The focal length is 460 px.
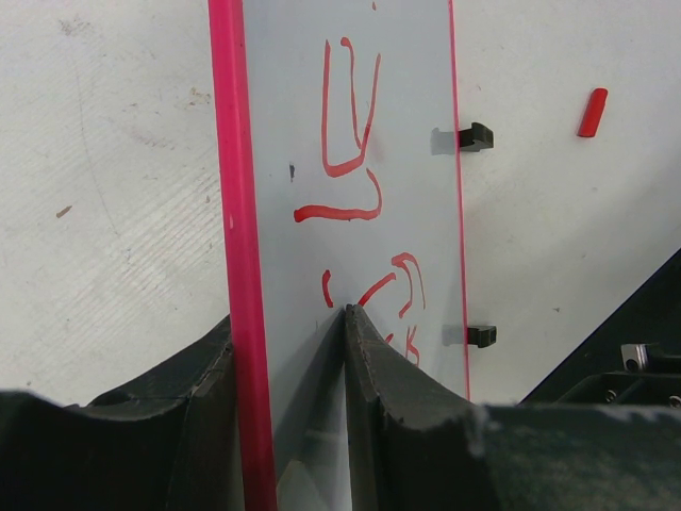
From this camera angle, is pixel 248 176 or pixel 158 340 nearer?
pixel 248 176

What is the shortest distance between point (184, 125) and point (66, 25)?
0.344 ft

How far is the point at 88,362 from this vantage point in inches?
12.65

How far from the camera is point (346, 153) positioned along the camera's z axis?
0.152 m

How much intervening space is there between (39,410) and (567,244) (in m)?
0.422

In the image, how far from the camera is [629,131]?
1.330ft

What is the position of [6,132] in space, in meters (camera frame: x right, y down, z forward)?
(-0.232, -0.086, 0.306)

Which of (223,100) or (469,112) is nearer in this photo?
(223,100)

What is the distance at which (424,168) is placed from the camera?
240mm

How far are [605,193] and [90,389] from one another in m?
0.442

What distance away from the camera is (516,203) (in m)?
0.386

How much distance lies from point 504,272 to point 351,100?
272 mm

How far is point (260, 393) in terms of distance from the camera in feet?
0.334

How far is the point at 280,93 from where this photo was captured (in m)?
0.115

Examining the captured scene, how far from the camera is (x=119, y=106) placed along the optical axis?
12.65 inches

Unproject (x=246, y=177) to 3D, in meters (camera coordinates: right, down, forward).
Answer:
(-0.021, -0.017, 0.101)

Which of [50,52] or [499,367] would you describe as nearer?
[50,52]

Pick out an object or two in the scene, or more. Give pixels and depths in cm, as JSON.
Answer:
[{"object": "whiteboard", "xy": [400, 128], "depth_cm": 20.7}]
